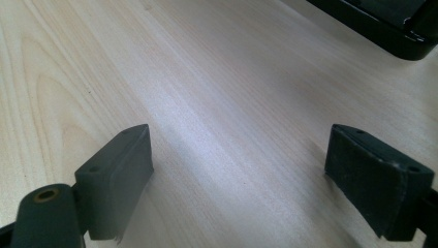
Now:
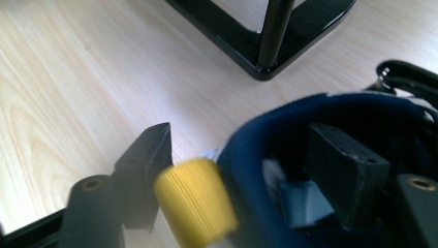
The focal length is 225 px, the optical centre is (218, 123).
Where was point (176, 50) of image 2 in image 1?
[272, 16]
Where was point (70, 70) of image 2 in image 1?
[125, 33]
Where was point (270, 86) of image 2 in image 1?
[424, 68]
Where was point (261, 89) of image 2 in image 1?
[413, 71]
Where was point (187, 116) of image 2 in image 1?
[307, 101]
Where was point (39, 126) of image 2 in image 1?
[77, 103]
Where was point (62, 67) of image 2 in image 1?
[113, 29]
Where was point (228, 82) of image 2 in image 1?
[358, 59]
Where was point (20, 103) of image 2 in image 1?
[51, 71]
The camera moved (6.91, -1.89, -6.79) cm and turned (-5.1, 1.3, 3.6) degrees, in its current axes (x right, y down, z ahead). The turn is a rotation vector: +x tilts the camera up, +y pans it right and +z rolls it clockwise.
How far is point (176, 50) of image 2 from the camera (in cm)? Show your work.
Match in image 1: (272, 16)
Lens distortion: small
Without the rotation = (272, 16) rotated by (5.1, -1.3, -3.6) degrees = (261, -12)
Parallax in x = 261 - 176 = 85 px
Pixels from centre = 261 - 218 = 43 px
Depth = (focal length * move right - pixels from centre * move ahead) / parallax = (225 * 6.91 - 43 * (-6.79)) / 85 = (1554.75 - (-291.97)) / 85 = 1846.72 / 85 = 21.7 cm
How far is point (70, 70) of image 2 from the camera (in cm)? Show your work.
Match in image 1: (125, 33)
Lens distortion: small
Without the rotation = (125, 33) rotated by (5.1, -1.3, -3.6) degrees = (109, 14)
Parallax in y = 14 - 70 = -56 px
Pixels from centre = 14 - 123 = -109 px
Depth = (focal length * move down - pixels from centre * move ahead) / parallax = (225 * (-1.89) - (-109) * (-6.79)) / (-56) = (-425.25 - 740.11) / (-56) = -1165.36 / (-56) = 20.8 cm
